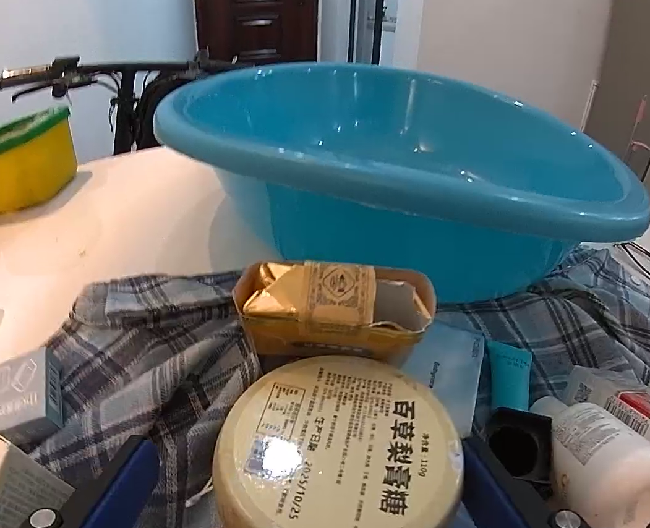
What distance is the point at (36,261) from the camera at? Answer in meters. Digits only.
0.254
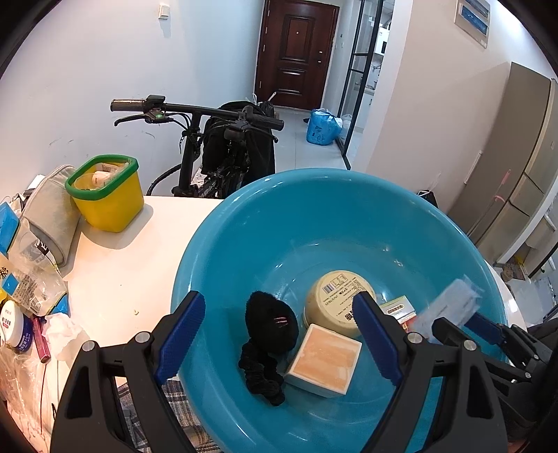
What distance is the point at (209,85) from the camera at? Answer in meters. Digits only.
1.372
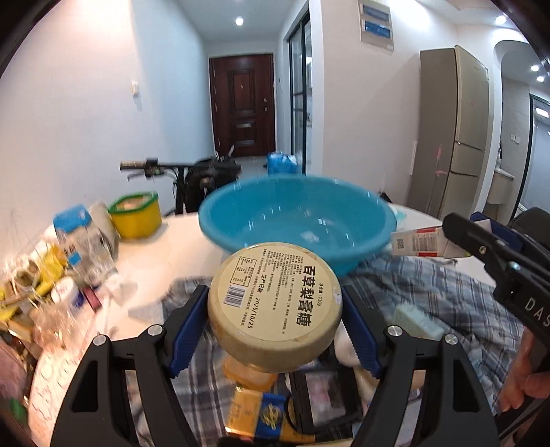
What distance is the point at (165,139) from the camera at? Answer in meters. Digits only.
1.486
